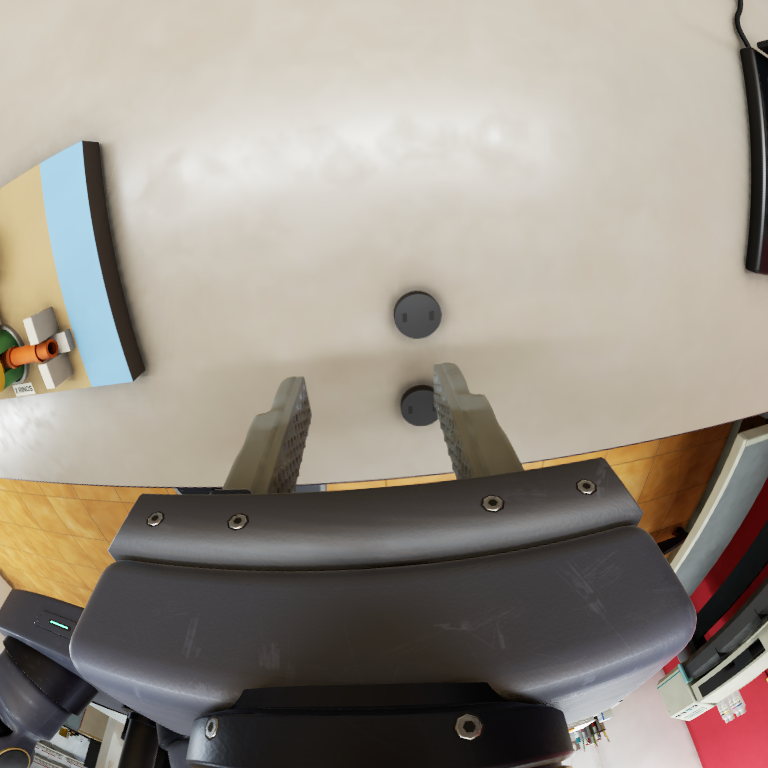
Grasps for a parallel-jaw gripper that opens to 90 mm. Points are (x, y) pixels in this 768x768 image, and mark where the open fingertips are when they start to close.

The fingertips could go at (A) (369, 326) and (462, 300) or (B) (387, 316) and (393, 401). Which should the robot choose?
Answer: A

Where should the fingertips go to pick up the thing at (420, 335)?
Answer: [[379, 326], [451, 297]]

